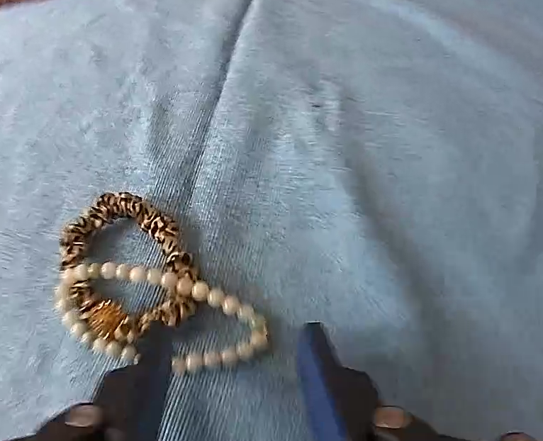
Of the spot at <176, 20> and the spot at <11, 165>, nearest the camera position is the spot at <11, 165>.
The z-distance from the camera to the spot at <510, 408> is 0.12m.
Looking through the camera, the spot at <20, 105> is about 0.23m away.
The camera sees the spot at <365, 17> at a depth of 0.27m.
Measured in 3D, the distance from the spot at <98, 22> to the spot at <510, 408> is 0.34m.
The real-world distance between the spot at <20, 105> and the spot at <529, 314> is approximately 0.28m.
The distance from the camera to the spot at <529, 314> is 0.14m.
